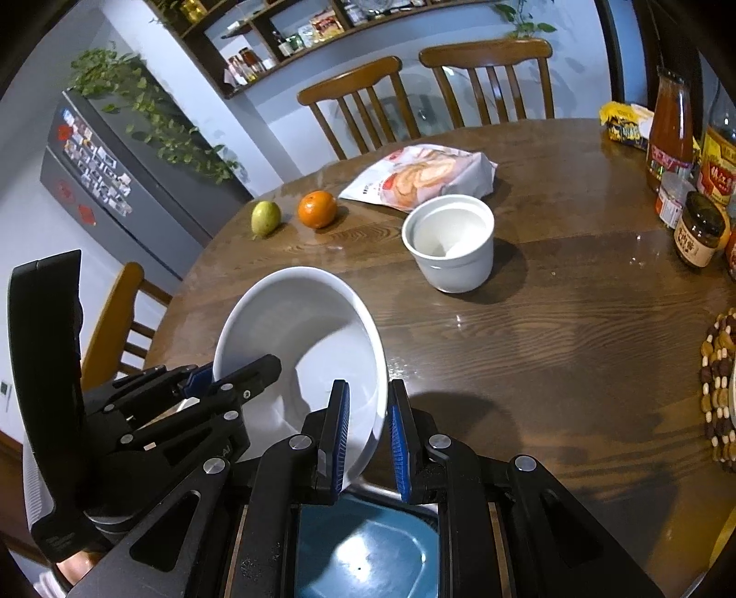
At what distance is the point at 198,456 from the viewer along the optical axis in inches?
3.18

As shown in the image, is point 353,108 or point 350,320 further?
point 353,108

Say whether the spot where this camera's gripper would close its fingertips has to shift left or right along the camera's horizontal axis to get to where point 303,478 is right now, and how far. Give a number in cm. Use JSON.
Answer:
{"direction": "left", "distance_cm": 1.8}

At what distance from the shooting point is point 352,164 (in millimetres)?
519

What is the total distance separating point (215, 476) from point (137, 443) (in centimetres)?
6.0

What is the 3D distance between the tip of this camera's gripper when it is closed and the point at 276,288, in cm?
7.5

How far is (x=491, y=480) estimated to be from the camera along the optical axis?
6.4 centimetres

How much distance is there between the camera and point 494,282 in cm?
25.4

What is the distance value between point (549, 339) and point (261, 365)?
0.222m

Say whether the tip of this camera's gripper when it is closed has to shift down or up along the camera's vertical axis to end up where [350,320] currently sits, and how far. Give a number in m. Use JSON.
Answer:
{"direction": "up", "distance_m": 0.033}

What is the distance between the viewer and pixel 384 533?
0.530ft

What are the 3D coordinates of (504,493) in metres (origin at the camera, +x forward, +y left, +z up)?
(0.060, -0.038, -0.049)

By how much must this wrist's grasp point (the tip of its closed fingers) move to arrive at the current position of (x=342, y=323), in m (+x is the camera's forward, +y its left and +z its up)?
(0.035, 0.015, 0.032)

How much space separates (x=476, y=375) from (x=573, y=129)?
0.493 meters

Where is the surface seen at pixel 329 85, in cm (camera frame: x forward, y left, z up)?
(83.1, 14.0, 89.0)

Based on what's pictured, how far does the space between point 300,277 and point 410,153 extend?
0.370 metres

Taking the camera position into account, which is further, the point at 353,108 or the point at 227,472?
the point at 353,108

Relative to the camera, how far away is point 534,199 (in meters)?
0.285

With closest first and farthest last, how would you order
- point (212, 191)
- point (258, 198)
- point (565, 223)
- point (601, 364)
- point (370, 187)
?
point (601, 364) < point (565, 223) < point (370, 187) < point (258, 198) < point (212, 191)

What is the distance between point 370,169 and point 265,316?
15.02 inches

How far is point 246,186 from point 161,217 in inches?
20.57

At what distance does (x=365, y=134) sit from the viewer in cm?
106.5

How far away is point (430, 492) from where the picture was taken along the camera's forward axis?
0.209ft

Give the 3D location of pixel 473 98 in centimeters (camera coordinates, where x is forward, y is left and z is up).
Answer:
(93.2, -48.5, 97.1)

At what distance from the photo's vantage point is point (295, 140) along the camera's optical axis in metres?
1.262

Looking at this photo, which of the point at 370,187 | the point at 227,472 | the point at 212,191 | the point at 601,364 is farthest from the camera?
the point at 212,191

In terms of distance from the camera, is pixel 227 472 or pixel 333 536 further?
pixel 333 536
